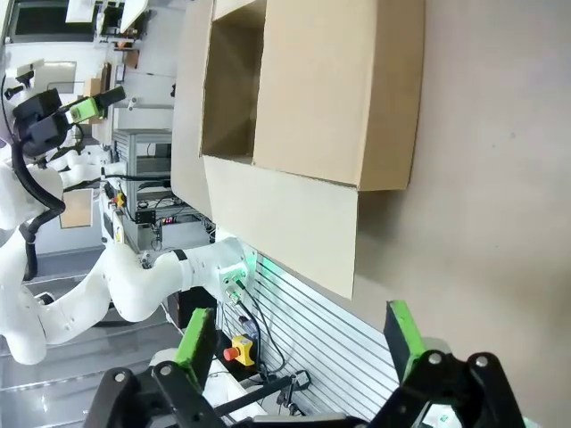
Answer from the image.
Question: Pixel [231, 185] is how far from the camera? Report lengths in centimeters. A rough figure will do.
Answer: That's 50 cm.

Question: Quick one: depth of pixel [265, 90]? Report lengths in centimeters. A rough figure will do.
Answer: Looks like 33 cm.

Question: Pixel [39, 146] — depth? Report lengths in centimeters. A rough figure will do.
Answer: Approximately 35 cm.

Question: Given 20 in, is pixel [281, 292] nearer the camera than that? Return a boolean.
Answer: false

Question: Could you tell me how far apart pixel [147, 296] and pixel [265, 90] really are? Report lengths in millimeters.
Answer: Estimated: 586 mm.

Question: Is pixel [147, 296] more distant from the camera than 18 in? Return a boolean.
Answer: true

